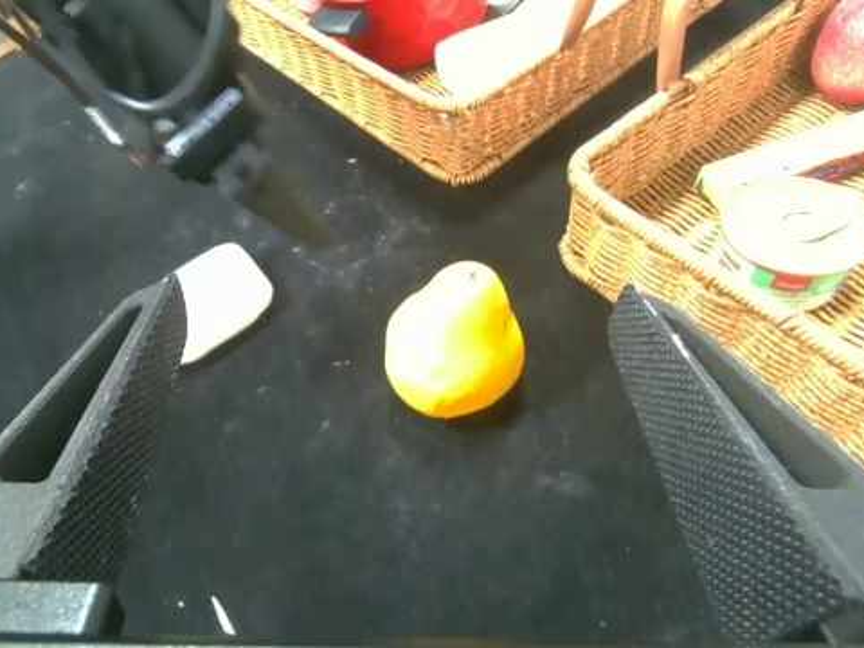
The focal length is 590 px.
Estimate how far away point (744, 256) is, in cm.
28.9
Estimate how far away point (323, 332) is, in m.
0.369
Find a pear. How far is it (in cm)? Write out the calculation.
Location: (454, 339)
Edges: (387, 377), (514, 313)
Apparent span = √((514 - 387)² + (377 - 313)²) = 142 px
Physical span ≈ 7.2 cm
Distance from the camera = focal length × physical span / apparent span = 590 × 7.2 / 142 = 29.9 cm
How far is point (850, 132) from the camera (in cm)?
33.5
